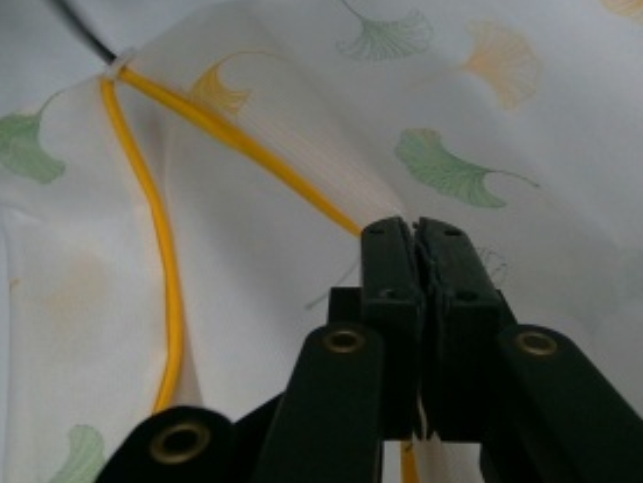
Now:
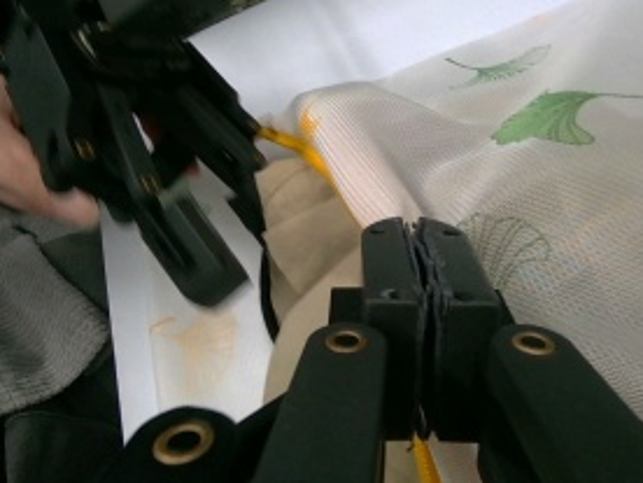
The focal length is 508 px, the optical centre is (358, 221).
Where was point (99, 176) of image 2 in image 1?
moved
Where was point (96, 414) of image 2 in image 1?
out of view
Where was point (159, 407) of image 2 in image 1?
[17, 384]
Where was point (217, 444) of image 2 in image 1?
on the gripper
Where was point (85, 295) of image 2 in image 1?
out of view
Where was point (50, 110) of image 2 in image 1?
out of view
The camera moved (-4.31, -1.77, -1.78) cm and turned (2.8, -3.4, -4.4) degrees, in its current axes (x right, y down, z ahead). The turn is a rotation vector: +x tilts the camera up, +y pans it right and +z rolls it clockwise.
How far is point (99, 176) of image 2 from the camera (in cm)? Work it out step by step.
Same point in image 1: it moved, so can't triangulate
Estimated depth ≈ 17.2 cm
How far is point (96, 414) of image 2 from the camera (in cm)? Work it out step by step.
Same point in image 1: out of view, so can't triangulate
Estimated depth ≈ 37.9 cm
